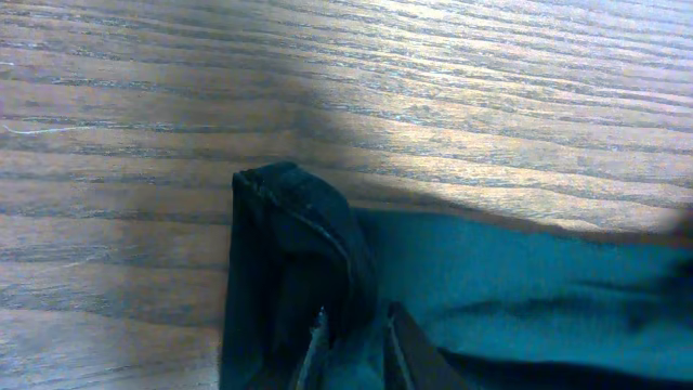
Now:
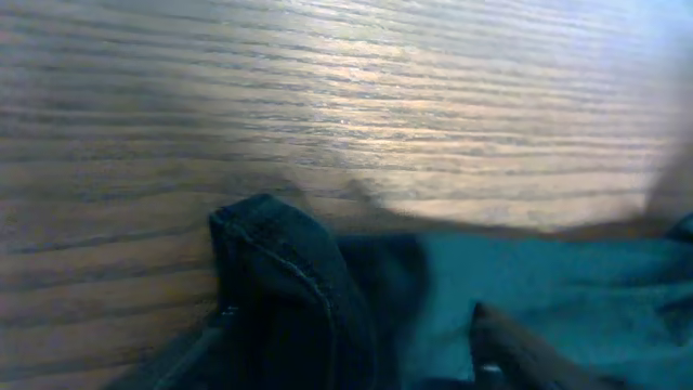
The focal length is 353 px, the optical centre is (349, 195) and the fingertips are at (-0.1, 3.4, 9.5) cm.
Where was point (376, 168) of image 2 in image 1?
[435, 99]
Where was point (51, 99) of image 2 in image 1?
[177, 15]
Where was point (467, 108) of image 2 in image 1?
[528, 53]
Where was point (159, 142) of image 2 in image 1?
[254, 57]
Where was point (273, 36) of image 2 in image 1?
out of view
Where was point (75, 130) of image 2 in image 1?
[192, 42]
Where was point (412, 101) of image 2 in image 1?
[474, 40]
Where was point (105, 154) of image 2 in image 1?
[214, 63]
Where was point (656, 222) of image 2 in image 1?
out of view
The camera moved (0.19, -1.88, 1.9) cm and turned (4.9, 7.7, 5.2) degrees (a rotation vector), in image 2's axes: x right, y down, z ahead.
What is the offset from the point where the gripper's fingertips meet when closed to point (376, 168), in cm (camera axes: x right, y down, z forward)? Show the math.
Same point in image 1: (435, 99)
Lens distortion: small
With the camera's turn undone = (435, 99) rotated by (-4.9, -7.7, -5.2) degrees = (378, 127)
Parallax in y = 127 - 168 = -41 px
Pixels from centre = 127 - 195 = -68 px
Depth = (focal length × move down - pixels from centre × move ahead) / parallax = (353 × (-1.88) - (-68) × 1.9) / (-41) = (-663.64 - (-129.2)) / (-41) = -534.44 / (-41) = 13.0 cm
Right of the camera = (x - centre x) × depth / focal length = (376 - 349) × 13.0 / 353 = 1.0 cm
Down from the camera = (y - centre y) × depth / focal length = (168 - 195) × 13.0 / 353 = -1.0 cm
Offset = (right, down, depth) - fingertips = (1.0, -1.0, 13.0) - (-0.1, 3.4, 9.5) = (1.1, -4.4, 3.5) cm
Would closing now pinch that exact spot? no
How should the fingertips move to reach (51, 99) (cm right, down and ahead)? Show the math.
Same point in image 1: (177, 15)
Lens distortion: small
With the camera's turn undone = (177, 15) rotated by (-4.9, -7.7, -5.2) degrees = (107, 58)
Parallax in x = 107 - 51 = 56 px
Pixels from centre = 107 - 349 = -242 px
Depth = (focal length × move right - pixels from centre × move ahead) / parallax = (353 × 0.19 - (-242) × 1.9) / 56 = (67.07 - (-459.8)) / 56 = 526.87 / 56 = 9.4 cm
Right of the camera ≈ -8.1 cm
Down from the camera ≈ -2.6 cm
Offset = (right, down, depth) - fingertips = (-8.1, -2.6, 9.4) - (-0.1, 3.4, 9.5) = (-8.0, -6.0, -0.1) cm
Would closing now pinch that exact spot? no
